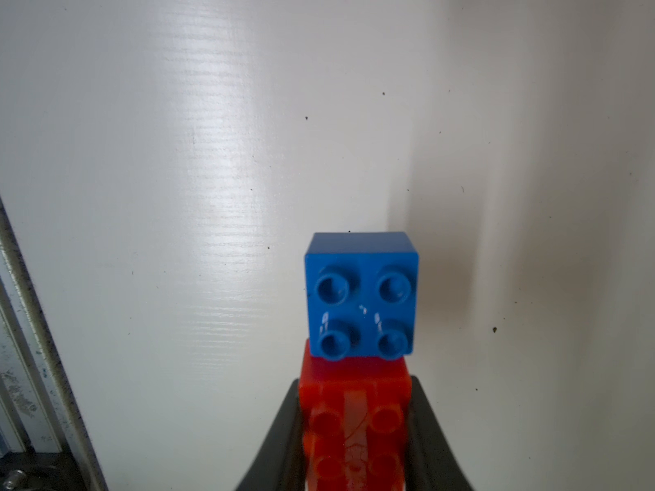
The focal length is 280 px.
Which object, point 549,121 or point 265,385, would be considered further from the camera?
point 265,385

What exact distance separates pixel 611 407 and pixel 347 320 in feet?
0.938

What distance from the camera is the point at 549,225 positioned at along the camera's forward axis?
6.56 inches

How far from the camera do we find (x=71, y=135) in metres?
0.167

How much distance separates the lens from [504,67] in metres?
0.141

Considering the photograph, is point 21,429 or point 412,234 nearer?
point 412,234

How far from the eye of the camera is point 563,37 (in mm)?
135

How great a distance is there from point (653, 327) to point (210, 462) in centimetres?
36.8

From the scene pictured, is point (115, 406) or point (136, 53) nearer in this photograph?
point (136, 53)

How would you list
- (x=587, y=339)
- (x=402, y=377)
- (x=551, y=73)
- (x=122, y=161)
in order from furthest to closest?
(x=587, y=339) → (x=122, y=161) → (x=551, y=73) → (x=402, y=377)

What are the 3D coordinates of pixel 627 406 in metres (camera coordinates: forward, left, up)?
(0.211, -0.248, -0.125)

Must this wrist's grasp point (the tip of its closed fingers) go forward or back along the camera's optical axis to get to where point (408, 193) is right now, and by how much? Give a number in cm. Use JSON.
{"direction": "forward", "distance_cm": 7.0}

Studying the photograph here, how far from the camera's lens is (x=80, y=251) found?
0.626 feet

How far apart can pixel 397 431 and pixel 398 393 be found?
1.0 centimetres

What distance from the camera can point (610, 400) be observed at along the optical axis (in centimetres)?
20.9

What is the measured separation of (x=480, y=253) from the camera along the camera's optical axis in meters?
0.175

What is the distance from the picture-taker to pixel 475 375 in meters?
0.207

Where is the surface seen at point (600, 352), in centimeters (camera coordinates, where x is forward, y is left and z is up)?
(19.5, -20.8, -7.6)

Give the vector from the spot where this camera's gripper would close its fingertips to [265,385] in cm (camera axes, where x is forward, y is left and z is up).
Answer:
(12.4, 5.4, -5.2)

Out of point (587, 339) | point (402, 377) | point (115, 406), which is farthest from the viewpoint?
point (115, 406)

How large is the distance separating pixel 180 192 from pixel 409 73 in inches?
5.82

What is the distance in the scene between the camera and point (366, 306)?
75 mm

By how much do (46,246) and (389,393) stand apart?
0.232 meters

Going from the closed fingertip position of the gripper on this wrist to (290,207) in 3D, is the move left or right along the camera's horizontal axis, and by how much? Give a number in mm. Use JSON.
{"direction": "left", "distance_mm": 29}

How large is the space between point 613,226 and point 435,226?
11.6 cm

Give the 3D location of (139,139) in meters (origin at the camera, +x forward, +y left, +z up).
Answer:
(0.166, 0.107, 0.057)

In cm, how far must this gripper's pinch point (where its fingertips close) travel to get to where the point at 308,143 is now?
12.5
